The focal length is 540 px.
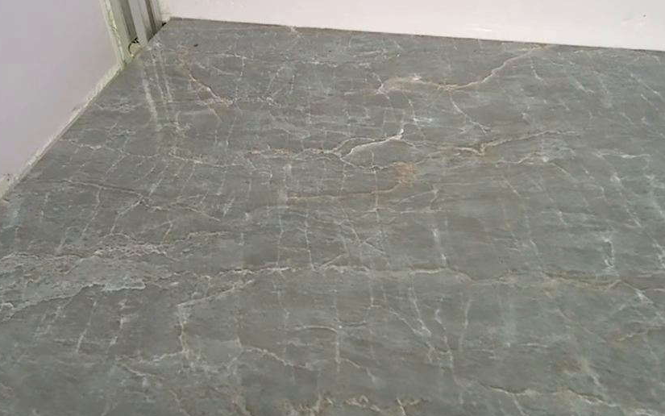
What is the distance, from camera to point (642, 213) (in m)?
0.283

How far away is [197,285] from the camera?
0.255 metres

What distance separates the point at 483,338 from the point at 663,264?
95 millimetres

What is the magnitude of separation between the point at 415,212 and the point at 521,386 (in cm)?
9.7

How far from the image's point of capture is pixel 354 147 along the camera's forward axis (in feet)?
1.067

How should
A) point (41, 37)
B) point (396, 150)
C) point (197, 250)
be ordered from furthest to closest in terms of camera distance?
point (41, 37) → point (396, 150) → point (197, 250)

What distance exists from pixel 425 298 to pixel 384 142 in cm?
11.0

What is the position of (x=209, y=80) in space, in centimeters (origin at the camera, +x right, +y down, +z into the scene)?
(-8.9, -8.5, 38.3)

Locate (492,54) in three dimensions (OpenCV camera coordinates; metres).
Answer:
(0.113, -0.103, 0.398)

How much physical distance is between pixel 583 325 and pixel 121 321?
7.88 inches

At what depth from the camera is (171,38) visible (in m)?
0.431

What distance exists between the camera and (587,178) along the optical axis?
0.302 meters

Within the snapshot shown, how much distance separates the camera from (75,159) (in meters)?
0.322

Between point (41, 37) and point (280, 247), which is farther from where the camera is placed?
point (41, 37)

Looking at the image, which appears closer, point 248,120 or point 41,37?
point 248,120

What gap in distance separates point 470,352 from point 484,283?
3.6cm

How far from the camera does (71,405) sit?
21.2cm

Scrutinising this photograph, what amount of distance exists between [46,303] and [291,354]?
0.120m

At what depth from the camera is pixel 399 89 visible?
36.9 centimetres

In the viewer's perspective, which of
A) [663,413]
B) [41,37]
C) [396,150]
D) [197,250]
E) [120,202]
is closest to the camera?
[663,413]

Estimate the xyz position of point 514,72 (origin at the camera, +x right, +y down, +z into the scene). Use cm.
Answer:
(12.1, -8.6, 37.9)

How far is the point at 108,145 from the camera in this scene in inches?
13.08

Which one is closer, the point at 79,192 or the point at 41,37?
the point at 79,192
